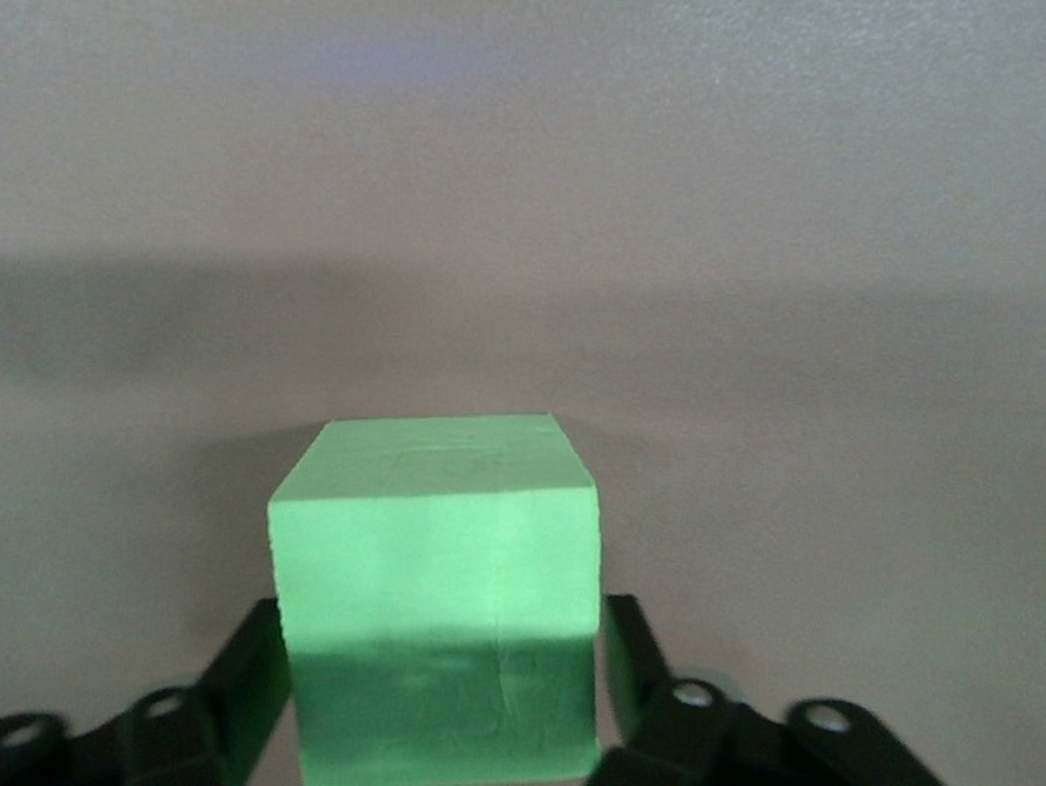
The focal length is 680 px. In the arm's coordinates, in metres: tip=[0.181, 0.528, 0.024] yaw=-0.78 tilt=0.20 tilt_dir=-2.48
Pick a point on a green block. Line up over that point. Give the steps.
Green block: at (435, 526)
Where the gripper would land: (449, 616)
Gap right in the image ≈ 0.001 m
Gap up in the image ≈ 0.045 m
Image right, in the arm's axes = (cos(yaw), sin(yaw)) = (cos(-0.78), sin(-0.78)) = (0.711, -0.703)
Image up, in the arm's axes = (-sin(yaw), cos(yaw)) = (0.703, 0.711)
Move = gap right × image right + gap up × image up = 0.001 × (0.711, -0.703) + 0.045 × (0.703, 0.711) = (0.032, 0.031) m
New position = tip + move = (0.181, 0.528) + (0.032, 0.031) = (0.213, 0.559) m
Distance to move = √(0.032² + 0.031²) = 0.045 m
Already lined up (within 0.02 m)? 0.045 ≥ 0.02, so no
